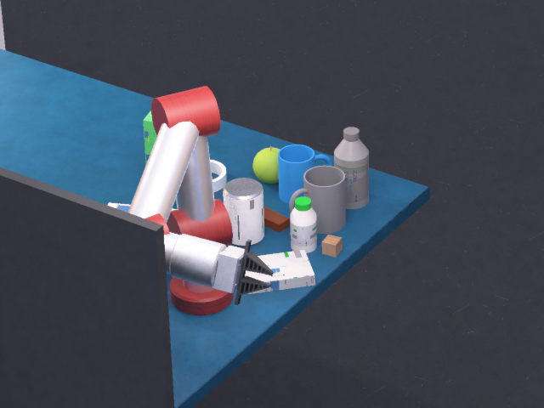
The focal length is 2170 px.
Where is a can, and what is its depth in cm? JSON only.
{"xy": [245, 210], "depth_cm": 400.9}
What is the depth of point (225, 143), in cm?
437.9
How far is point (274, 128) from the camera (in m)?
6.208
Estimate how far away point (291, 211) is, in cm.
406.0
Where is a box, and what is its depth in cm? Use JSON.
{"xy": [286, 271], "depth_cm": 394.1}
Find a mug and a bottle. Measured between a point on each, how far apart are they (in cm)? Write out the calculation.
Mug: at (295, 168), depth ≈ 413.2 cm
Bottle: at (303, 226), depth ≈ 400.0 cm
Gap in the image plane ≈ 10.9 cm
Depth gap = 413.2 − 400.0 = 13.2 cm
Distance = √(gap in the image plane² + depth gap²) = √(10.9² + 13.2²) = 17.1 cm
